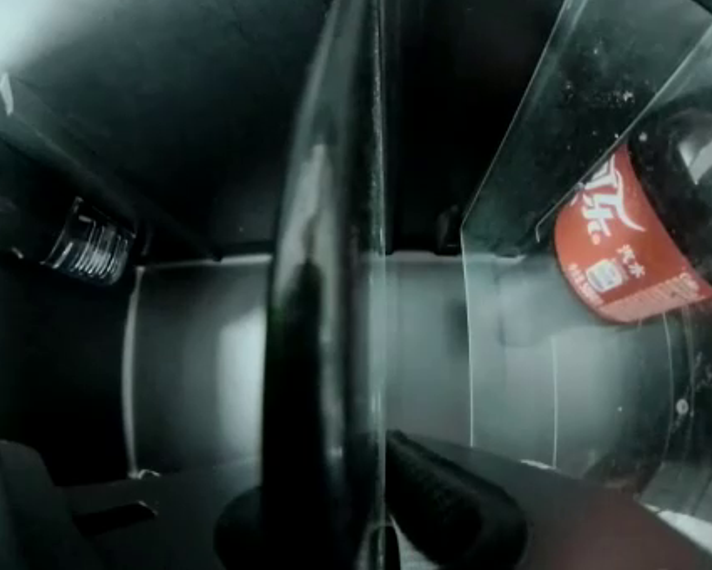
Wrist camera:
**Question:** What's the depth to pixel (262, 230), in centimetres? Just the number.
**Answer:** 24.2

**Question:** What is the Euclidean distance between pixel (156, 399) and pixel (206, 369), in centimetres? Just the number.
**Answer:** 9.3

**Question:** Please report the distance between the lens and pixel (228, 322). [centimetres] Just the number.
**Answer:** 26.5

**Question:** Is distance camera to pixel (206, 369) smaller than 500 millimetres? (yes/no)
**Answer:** Yes

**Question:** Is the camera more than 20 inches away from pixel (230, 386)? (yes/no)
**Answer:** No

